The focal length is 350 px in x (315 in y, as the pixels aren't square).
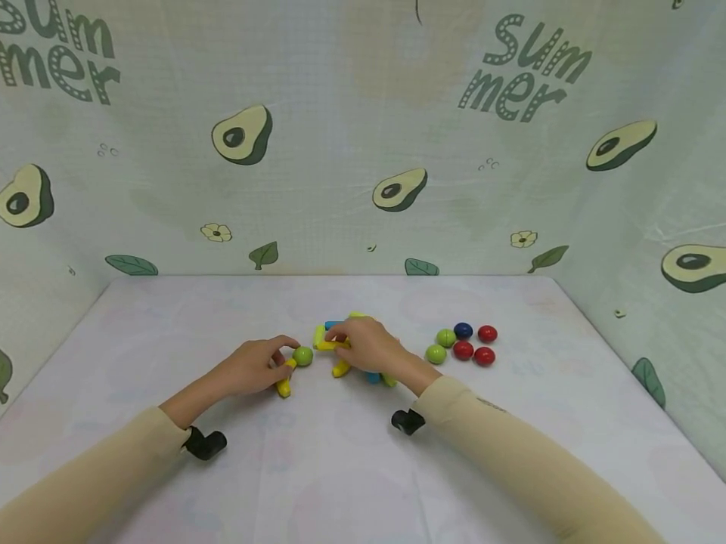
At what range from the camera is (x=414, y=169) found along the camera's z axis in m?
0.596

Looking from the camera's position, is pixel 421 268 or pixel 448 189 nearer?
pixel 448 189

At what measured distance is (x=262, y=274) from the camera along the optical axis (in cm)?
77.9

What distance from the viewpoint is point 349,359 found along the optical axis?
51.9cm

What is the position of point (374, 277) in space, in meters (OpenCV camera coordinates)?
(0.025, 0.015, 0.791)

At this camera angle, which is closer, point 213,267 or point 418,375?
point 418,375

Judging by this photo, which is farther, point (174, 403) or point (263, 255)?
point (263, 255)

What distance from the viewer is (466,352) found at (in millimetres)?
609

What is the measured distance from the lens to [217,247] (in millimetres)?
697

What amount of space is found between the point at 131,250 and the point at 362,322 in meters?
0.521

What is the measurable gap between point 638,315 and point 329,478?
578 mm

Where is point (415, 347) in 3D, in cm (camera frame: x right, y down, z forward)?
(9.6, 15.3, 63.3)

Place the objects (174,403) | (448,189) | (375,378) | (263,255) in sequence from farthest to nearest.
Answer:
1. (263,255)
2. (448,189)
3. (375,378)
4. (174,403)

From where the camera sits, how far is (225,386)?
17.29 inches

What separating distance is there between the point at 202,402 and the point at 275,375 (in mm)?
115

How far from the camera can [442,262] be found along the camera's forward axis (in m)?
0.778

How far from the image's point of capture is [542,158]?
1.978 feet

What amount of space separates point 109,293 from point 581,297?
98.1cm

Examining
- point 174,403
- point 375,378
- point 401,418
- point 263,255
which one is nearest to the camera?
point 174,403

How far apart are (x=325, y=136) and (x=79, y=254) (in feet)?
1.689

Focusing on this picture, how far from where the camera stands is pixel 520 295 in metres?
0.767

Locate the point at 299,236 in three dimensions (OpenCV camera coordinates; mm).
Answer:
(-127, -79, 686)

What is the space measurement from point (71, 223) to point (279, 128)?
1.405 ft
